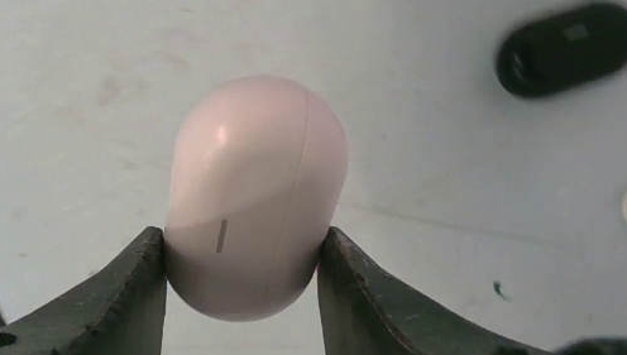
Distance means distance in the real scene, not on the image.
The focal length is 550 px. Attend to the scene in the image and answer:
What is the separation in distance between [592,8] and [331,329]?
223mm

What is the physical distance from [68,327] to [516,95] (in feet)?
0.828

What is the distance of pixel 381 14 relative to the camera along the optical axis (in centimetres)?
28.0

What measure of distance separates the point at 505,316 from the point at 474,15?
0.520 feet

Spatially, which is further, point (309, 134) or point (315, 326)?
point (315, 326)

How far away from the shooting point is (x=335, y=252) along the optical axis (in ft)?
0.408

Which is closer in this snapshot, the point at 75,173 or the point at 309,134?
the point at 309,134

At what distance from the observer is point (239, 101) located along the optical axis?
111mm

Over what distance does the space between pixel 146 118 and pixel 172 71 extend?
0.028 metres

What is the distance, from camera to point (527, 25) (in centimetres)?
27.3

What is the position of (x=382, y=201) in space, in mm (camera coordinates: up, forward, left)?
(-12, 291, -35)

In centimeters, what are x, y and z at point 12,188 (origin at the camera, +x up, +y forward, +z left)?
(-0.6, 26.9, 15.9)

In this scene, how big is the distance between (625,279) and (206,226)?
27.0 centimetres

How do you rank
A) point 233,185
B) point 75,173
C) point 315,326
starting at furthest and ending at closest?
point 315,326 → point 75,173 → point 233,185

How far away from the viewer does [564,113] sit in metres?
0.295

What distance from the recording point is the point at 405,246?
29.5 cm

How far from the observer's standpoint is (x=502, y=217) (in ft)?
0.979

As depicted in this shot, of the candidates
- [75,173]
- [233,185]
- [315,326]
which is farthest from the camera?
[315,326]

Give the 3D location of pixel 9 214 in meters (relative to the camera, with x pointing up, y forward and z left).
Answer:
(-0.020, 0.270, 0.161)

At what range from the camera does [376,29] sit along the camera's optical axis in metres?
0.280

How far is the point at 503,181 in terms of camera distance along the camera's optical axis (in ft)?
0.972

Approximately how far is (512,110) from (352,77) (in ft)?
0.276

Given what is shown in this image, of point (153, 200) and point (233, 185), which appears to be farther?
point (153, 200)
